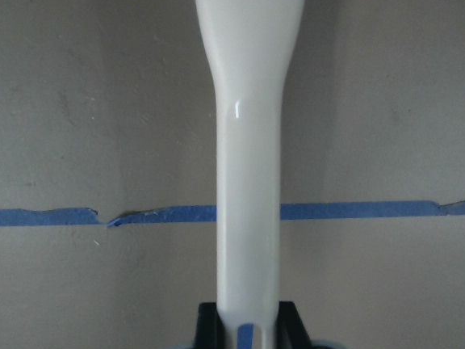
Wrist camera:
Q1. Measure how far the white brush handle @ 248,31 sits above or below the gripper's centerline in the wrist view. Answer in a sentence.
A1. The vertical component of the white brush handle @ 248,31's offset from the gripper axis, in the wrist image, is 115 mm up.

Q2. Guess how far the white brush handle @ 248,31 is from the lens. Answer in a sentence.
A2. The distance from the camera to the white brush handle @ 248,31 is 127 mm.

